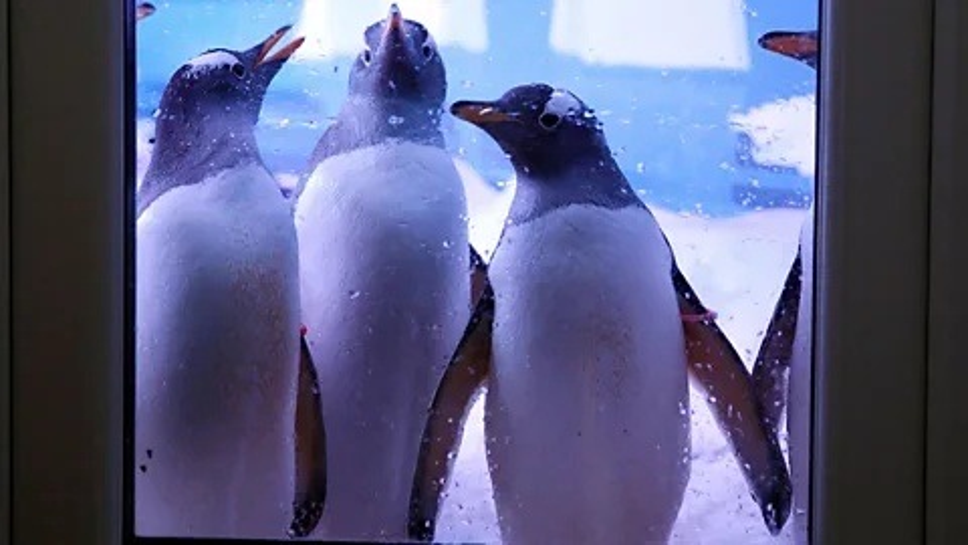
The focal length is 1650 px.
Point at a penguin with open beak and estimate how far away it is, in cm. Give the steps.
Location: (220, 317)
Edge pixels: (212, 51), (228, 535)
Size in pixels = sqrt((228 - 212)^2 + (535 - 51)^2) = 484 px
Physical size: about 48.0 cm
Distance = focal length * physical size / size in pixels = 1650 * 48.0 / 484 = 163.6 cm
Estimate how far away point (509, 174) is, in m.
1.627
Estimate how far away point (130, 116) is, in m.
1.629
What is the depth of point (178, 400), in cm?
164.1
